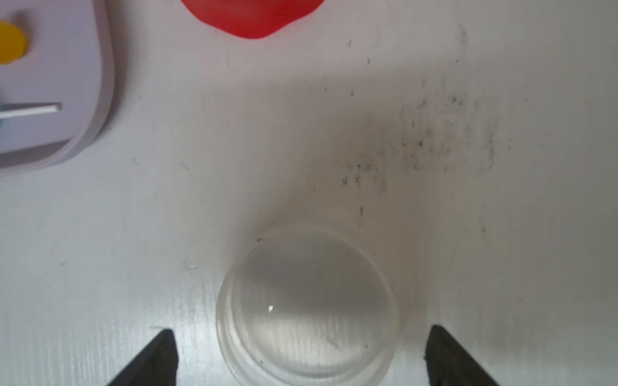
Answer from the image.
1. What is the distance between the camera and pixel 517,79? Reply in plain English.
The distance from the camera to pixel 517,79 is 113 millimetres.
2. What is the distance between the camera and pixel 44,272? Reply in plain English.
The distance from the camera to pixel 44,272 is 129 millimetres.
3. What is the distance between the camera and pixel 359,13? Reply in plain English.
The distance from the camera to pixel 359,13 is 113 millimetres.
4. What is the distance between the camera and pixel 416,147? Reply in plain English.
The distance from the camera to pixel 416,147 is 117 millimetres.
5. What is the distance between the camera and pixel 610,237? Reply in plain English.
The distance from the camera to pixel 610,237 is 116 millimetres.
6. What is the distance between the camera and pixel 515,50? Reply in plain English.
The distance from the camera to pixel 515,50 is 112 millimetres.
